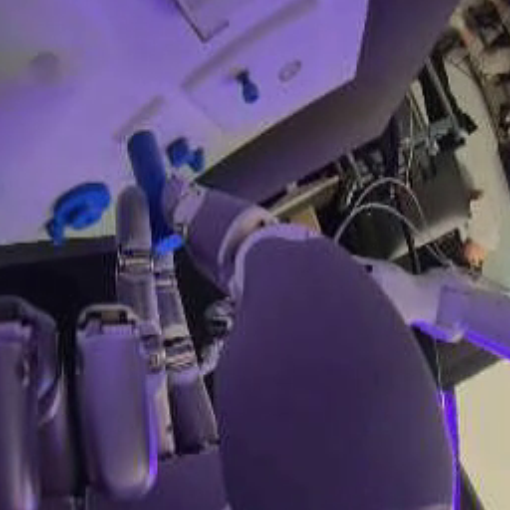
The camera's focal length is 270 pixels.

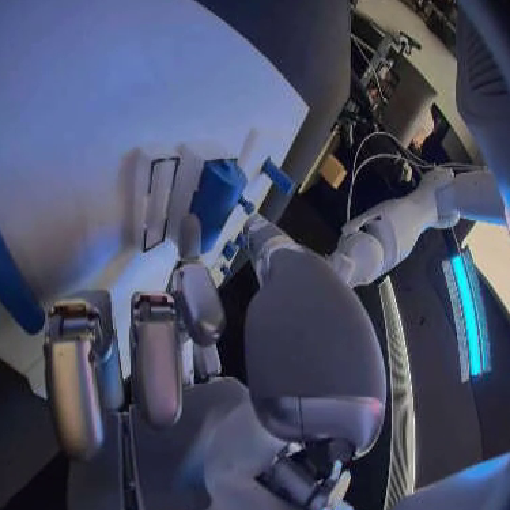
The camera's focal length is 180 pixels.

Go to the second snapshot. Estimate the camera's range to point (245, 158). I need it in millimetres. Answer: 176
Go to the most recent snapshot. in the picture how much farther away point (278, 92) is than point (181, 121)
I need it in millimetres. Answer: 67
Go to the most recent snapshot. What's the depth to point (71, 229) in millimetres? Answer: 60
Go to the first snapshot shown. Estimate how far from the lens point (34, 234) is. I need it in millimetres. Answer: 226
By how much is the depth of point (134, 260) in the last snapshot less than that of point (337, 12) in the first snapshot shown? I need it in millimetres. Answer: 63
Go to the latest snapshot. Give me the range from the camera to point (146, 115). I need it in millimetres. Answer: 69
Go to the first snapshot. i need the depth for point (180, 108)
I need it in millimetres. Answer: 204
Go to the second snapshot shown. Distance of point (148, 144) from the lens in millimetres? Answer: 80
